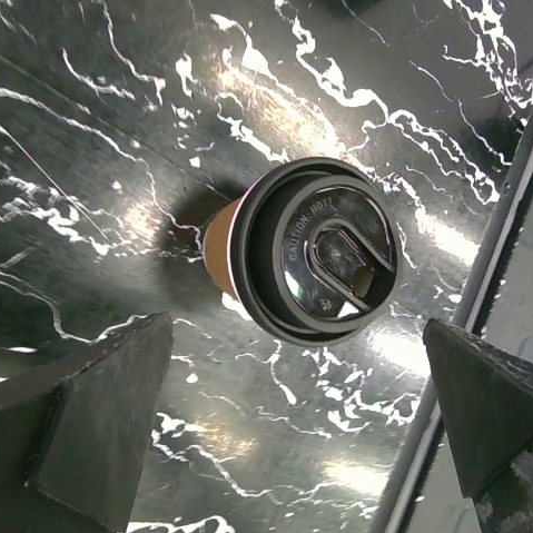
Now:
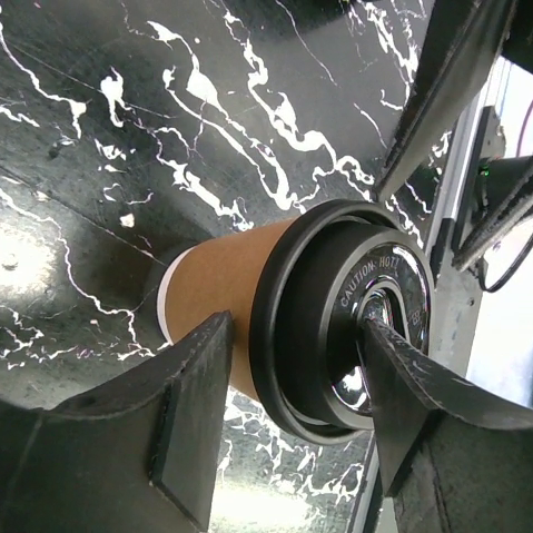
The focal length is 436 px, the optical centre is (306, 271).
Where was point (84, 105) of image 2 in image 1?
[164, 80]
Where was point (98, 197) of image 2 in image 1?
[174, 145]
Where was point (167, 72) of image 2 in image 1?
[226, 51]
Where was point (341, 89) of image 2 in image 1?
[394, 49]
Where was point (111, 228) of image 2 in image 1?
[183, 167]
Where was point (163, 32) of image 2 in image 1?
[222, 22]
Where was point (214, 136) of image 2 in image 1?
[264, 98]
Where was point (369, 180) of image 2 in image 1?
[428, 132]
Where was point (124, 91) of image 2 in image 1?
[192, 69]
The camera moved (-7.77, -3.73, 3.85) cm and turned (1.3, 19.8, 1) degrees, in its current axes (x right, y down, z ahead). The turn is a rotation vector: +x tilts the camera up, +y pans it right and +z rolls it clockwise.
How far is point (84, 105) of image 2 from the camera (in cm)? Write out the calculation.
In image 1: (164, 80)
Lens distortion: small
With the camera's turn undone = (164, 80) rotated by (-1.3, -19.8, -1) degrees = (-34, 59)
Shift in x = -34 − 84 = -118 px
Pixels from centre = -34 − 306 = -340 px
Depth = (focal length × move right − pixels from centre × move ahead) ÷ shift = (436 × (-7.77) − (-340) × 3.85) ÷ (-118) = (-3387.72 − (-1309)) ÷ (-118) = -2078.72 ÷ (-118) = 17.6 cm
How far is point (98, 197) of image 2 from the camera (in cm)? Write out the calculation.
In image 1: (174, 145)
Lens distortion: small
With the camera's turn undone = (174, 145) rotated by (-1.3, -19.8, -1) degrees = (-19, 137)
Shift in x = -19 − 98 = -117 px
Pixels from centre = -19 − 306 = -325 px
Depth = (focal length × move right − pixels from centre × move ahead) ÷ shift = (436 × (-7.77) − (-325) × 3.85) ÷ (-117) = (-3387.72 − (-1251.25)) ÷ (-117) = -2136.47 ÷ (-117) = 18.3 cm
